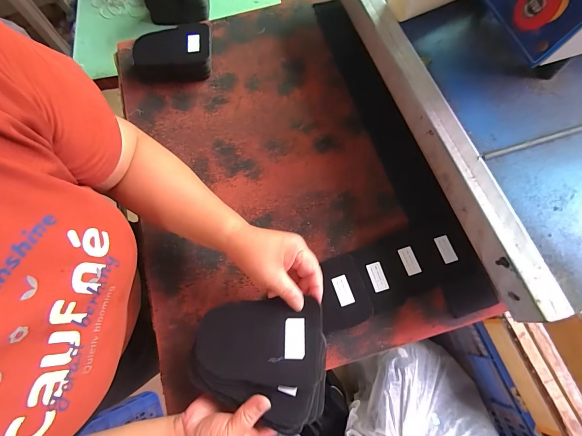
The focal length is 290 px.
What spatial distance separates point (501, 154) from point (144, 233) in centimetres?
52.3

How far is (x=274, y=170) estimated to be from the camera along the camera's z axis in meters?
0.512

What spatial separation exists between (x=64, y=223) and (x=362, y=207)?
1.268 ft

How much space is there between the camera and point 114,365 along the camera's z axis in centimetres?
30.4

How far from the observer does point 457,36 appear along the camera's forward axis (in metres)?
0.435

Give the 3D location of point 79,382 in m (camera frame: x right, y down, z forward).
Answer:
(-0.183, 0.143, 0.255)

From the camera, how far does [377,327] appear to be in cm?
42.0

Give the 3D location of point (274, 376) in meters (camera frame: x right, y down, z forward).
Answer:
(-0.018, 0.176, 0.327)

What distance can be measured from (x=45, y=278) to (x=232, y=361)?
20.2 centimetres

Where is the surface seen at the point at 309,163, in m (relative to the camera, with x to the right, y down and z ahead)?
(0.033, -0.096, 0.515)

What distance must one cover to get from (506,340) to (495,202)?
0.658 metres

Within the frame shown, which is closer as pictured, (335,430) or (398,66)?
(398,66)

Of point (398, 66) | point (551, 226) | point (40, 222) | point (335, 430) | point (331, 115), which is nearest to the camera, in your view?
point (40, 222)

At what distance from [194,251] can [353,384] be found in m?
0.860

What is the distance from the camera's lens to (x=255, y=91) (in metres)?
0.565

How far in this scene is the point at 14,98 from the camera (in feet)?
0.646

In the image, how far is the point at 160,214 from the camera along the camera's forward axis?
0.366 m

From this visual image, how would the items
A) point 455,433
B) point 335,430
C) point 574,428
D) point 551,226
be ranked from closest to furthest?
point 551,226 → point 574,428 → point 455,433 → point 335,430

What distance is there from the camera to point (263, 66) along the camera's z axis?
58.3cm

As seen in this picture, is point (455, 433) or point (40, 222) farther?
point (455, 433)

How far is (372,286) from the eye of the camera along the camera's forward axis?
1.407ft

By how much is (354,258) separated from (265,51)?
17.78 inches

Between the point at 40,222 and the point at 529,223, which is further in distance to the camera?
the point at 529,223
